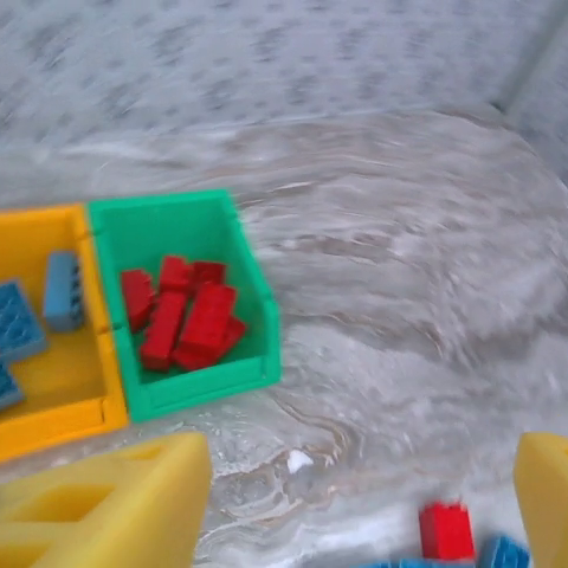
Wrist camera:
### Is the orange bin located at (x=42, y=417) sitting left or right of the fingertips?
Left.

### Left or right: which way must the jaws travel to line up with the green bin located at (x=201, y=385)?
Left.

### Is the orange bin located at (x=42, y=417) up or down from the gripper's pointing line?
Down.

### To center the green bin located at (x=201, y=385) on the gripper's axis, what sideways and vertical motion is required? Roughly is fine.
Left 13 cm and down 16 cm.

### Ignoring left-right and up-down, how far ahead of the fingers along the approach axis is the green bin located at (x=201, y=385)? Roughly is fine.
~23 cm.

